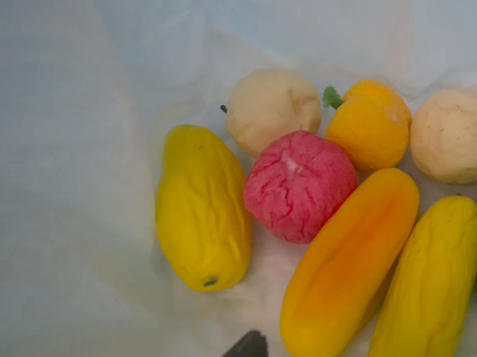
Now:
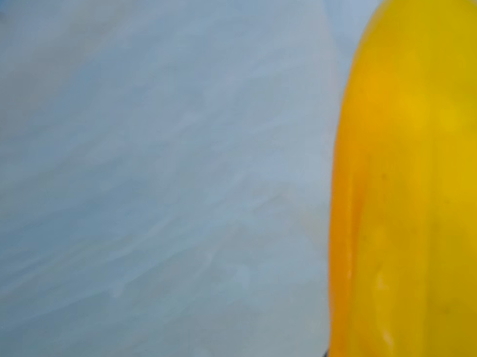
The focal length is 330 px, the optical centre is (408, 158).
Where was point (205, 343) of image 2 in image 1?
out of view
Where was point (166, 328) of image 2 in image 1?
out of view
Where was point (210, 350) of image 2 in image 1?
out of view
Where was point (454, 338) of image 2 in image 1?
moved
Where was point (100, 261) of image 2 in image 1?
out of view
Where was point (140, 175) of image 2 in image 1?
out of view
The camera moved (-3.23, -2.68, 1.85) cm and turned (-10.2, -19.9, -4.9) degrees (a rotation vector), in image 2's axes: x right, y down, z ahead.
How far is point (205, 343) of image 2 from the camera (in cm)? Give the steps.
In image 1: out of view, so can't triangulate
Depth by eye ~ 24.5 cm
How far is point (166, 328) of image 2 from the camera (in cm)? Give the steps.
In image 1: out of view, so can't triangulate
Depth by eye ~ 25.8 cm
